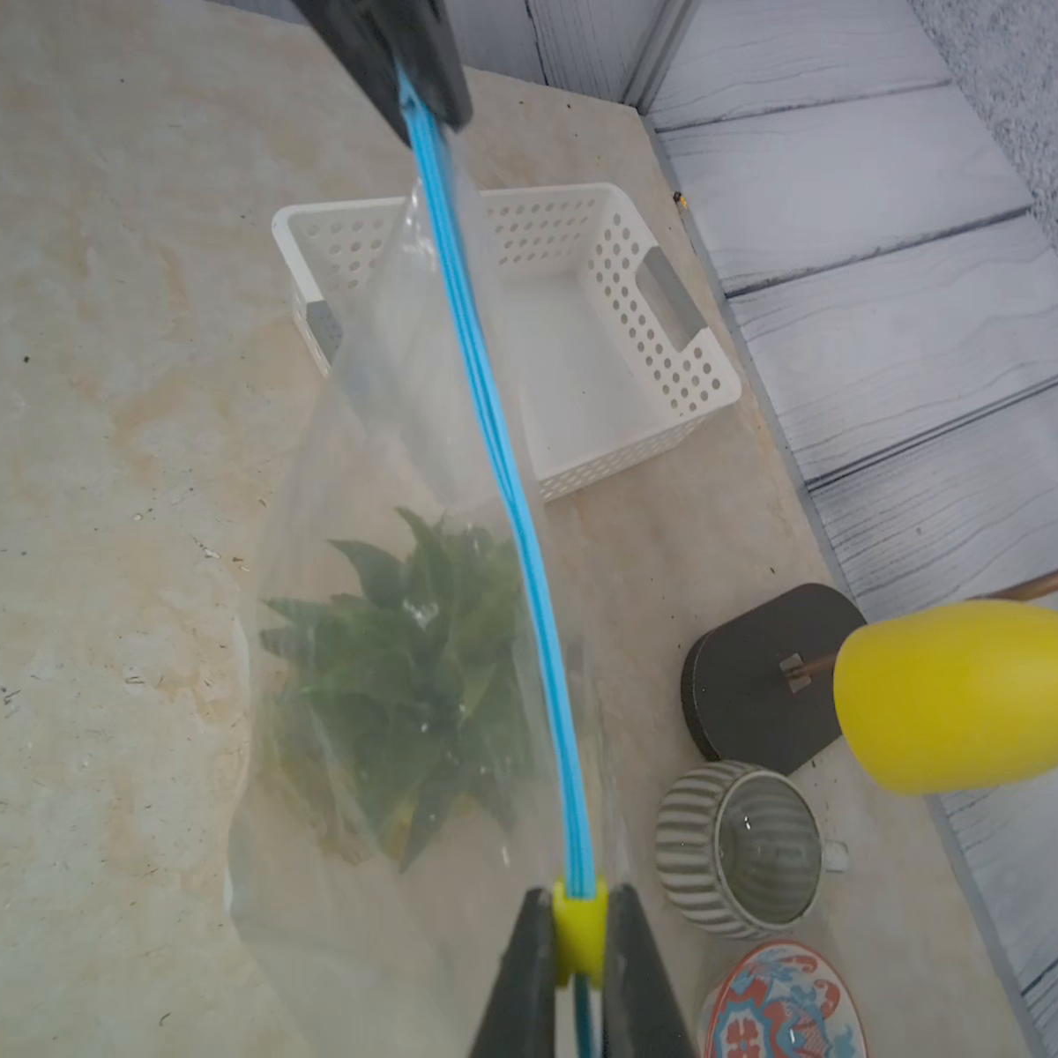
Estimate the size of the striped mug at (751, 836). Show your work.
Physical size ≈ 9.9 cm
Edge pixels: (679, 909), (798, 791)
Size in the image = √((798 - 679)² + (909 - 791)²) = 168 px
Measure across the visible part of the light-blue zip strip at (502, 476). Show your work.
Physical size ≈ 12.6 cm
Edge pixels: (425, 107), (591, 898)
Size in the image = √((591 - 425)² + (898 - 107)²) = 808 px
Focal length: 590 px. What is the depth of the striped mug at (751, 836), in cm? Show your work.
Distance from the camera = focal length · physical size / size in the image = 590 · 9.9 / 168 = 34.8 cm
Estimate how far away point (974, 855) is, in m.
0.500
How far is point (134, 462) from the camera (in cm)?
34.8
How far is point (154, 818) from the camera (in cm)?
30.0
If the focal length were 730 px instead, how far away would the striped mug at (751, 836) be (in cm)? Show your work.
Distance from the camera = focal length · physical size / size in the image = 730 · 9.9 / 168 = 43.0 cm
